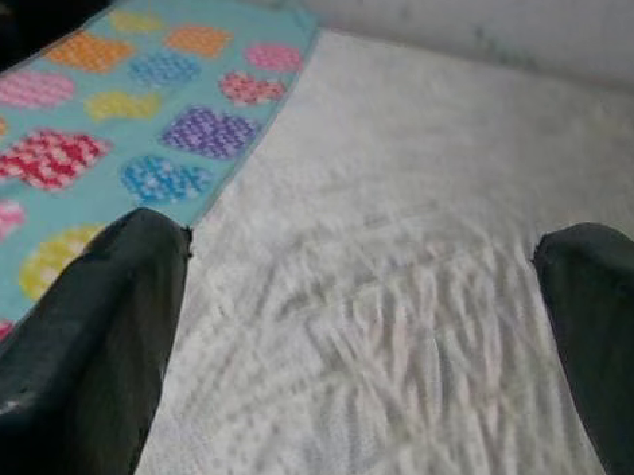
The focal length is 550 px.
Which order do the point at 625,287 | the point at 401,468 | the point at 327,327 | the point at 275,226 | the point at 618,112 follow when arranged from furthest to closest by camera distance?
the point at 618,112
the point at 275,226
the point at 327,327
the point at 401,468
the point at 625,287

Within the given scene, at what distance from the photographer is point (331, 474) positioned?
485 millimetres

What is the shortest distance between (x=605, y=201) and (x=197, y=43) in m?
0.838

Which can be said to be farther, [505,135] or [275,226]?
[505,135]

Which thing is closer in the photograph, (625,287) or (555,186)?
(625,287)

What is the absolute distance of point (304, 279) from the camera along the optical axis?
66.6cm

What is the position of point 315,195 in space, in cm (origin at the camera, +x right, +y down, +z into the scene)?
(-0.2, -6.0, 79.9)

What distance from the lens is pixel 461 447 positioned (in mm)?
520

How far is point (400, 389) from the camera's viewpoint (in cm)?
56.1

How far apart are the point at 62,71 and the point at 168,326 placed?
103.8cm

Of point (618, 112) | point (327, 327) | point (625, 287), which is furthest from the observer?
point (618, 112)

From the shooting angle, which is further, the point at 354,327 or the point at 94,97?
the point at 94,97

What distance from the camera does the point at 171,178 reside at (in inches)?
30.89

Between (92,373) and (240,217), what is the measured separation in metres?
0.683

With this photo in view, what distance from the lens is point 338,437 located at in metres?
0.513

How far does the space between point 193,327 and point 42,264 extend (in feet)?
0.643

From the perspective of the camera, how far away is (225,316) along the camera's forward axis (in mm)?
606

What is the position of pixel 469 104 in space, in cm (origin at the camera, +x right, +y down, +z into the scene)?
(30.9, -27.0, 110.8)

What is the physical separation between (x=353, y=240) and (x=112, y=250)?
660 millimetres

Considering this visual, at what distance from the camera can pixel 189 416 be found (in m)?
0.512

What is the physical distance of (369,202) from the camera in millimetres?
804

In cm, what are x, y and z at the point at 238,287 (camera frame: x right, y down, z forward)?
(-9.1, 5.8, 64.3)

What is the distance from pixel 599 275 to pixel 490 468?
48.6 centimetres
